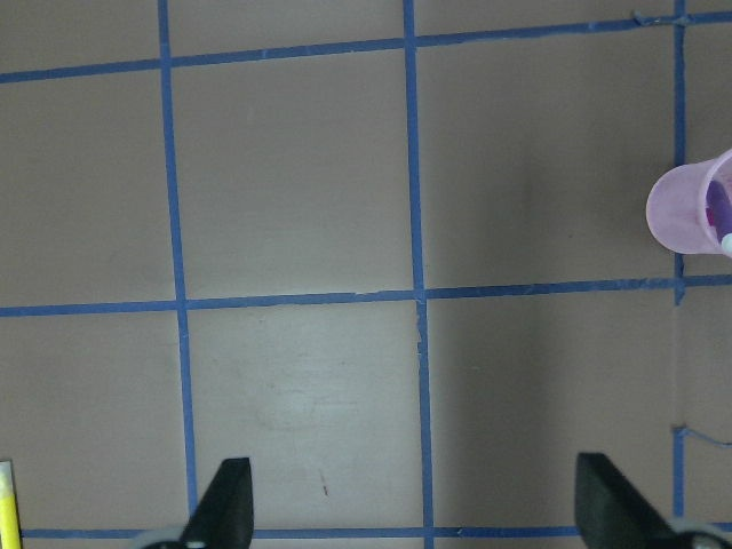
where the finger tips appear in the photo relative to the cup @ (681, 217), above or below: below
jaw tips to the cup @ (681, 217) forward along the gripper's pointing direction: 28 centimeters
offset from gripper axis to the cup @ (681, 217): 24 centimeters right / 7 centimeters up
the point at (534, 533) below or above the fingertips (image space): below
